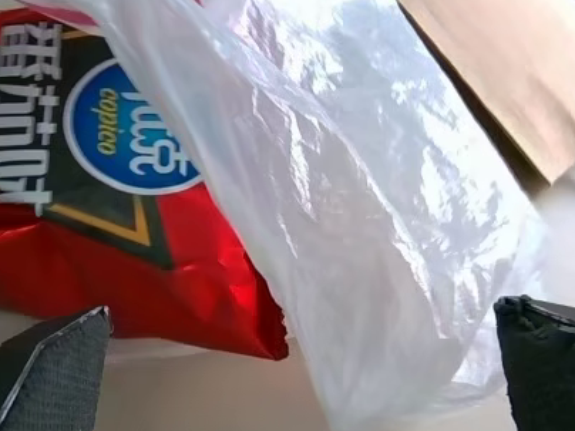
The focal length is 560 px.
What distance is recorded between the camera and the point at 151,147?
140mm

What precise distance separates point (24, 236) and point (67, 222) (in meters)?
0.013

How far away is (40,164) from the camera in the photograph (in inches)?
5.40

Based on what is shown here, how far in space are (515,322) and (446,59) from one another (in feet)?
0.685

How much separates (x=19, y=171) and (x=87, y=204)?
0.064 feet

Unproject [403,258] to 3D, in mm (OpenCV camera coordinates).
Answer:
(25, 9, 123)

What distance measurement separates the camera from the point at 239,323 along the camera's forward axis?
0.134m

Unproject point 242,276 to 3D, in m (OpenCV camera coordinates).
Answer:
(-0.011, 0.015, 0.134)

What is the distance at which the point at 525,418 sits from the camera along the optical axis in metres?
0.093

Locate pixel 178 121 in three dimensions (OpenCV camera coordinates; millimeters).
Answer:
(-22, -19, 112)

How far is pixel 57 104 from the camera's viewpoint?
0.465 feet

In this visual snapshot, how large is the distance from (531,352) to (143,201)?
0.091 meters

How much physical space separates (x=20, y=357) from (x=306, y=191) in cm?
6.6

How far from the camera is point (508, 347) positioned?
3.87 inches

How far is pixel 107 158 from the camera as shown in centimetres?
13.9

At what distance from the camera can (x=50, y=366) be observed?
0.074 m

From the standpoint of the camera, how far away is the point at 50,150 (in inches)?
5.45
